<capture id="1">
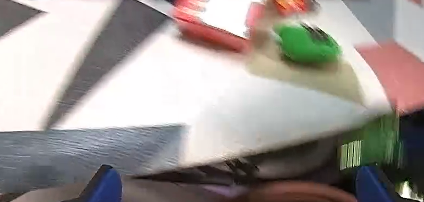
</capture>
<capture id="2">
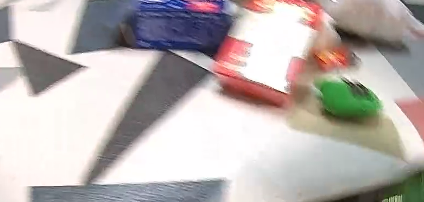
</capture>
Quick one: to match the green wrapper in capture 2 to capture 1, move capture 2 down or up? Up.
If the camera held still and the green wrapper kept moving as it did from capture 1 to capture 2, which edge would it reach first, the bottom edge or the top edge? The bottom edge.
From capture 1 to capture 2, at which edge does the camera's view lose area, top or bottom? Bottom.
